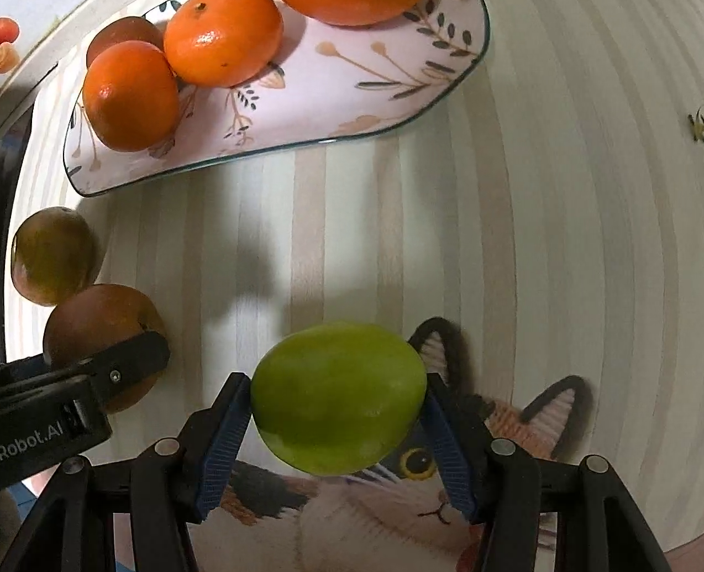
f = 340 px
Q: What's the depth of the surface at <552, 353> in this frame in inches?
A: Approx. 4.9 inches.
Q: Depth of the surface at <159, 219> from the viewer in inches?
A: Approx. 6.7 inches.
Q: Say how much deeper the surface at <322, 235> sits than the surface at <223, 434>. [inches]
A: Approx. 2.7 inches.
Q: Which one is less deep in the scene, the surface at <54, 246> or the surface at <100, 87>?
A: The surface at <100, 87>.
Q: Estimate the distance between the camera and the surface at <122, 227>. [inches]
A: Approx. 7.0 inches.
